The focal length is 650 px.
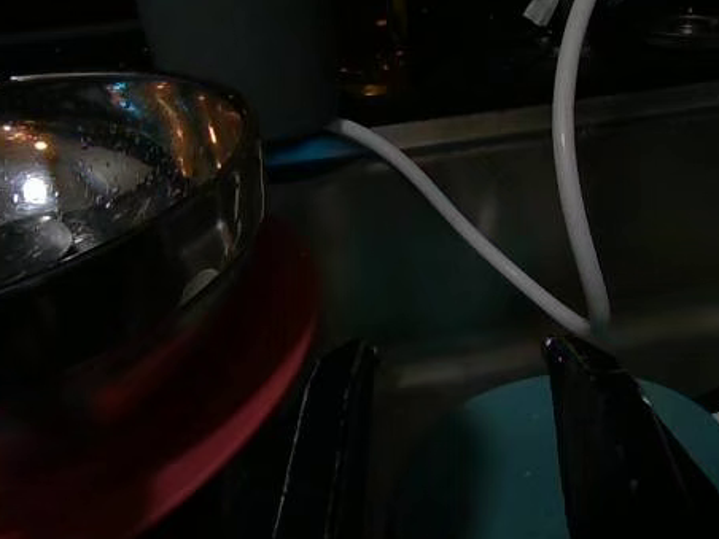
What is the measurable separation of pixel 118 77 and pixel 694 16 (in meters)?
0.46

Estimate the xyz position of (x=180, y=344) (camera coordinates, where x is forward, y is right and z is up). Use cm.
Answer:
(15.9, -4.2, -1.8)

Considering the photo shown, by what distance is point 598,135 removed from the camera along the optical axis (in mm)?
432

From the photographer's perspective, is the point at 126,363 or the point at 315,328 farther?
the point at 315,328

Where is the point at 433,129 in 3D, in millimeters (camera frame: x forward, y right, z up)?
(429, 49, 92)

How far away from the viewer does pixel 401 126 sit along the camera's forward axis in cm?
42.8

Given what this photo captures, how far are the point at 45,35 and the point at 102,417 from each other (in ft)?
1.32

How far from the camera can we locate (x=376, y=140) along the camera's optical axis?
1.361 ft

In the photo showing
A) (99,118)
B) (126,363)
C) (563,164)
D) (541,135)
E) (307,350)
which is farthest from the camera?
(541,135)

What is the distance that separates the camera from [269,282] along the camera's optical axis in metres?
0.21

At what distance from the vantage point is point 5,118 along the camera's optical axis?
224mm

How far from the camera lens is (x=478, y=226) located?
44.6cm

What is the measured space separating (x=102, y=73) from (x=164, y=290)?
119mm

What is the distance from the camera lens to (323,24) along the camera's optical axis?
0.38 m

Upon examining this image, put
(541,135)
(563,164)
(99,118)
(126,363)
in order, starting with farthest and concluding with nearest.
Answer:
(541,135), (563,164), (99,118), (126,363)

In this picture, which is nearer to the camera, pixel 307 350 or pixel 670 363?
pixel 307 350

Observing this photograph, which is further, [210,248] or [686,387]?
[686,387]

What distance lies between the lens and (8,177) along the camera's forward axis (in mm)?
223

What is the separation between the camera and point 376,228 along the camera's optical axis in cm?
43.1

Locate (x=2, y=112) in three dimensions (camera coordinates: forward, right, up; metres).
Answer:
(0.224, -0.116, 0.051)

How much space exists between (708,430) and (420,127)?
263 mm

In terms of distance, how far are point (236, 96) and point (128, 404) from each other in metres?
0.09

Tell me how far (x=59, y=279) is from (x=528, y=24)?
18.60 inches
